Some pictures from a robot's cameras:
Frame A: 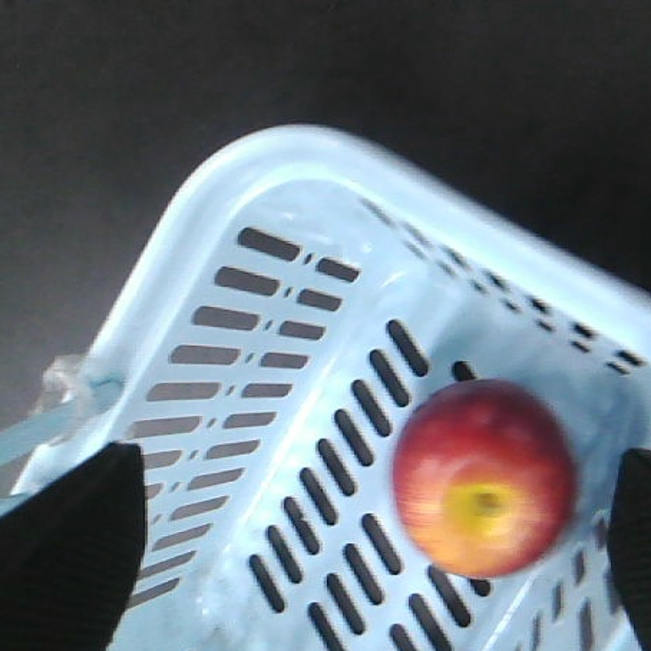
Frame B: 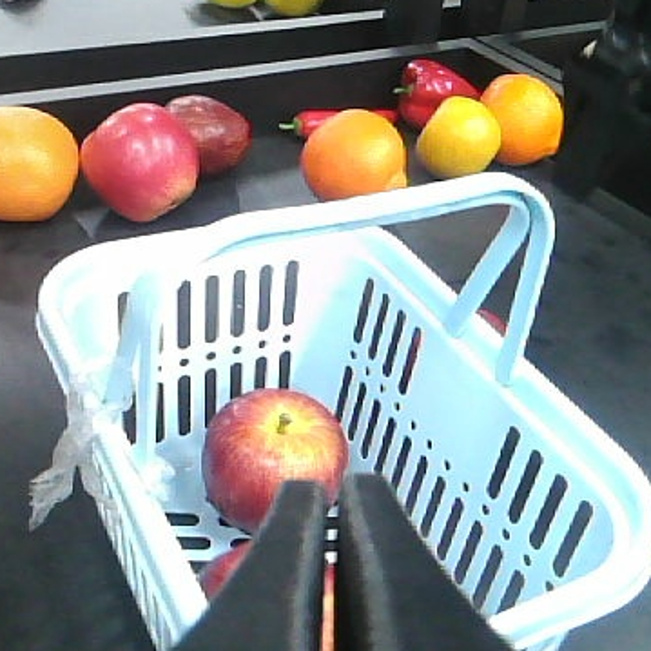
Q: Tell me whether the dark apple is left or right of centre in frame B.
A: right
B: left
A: B
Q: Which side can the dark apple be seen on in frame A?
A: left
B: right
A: B
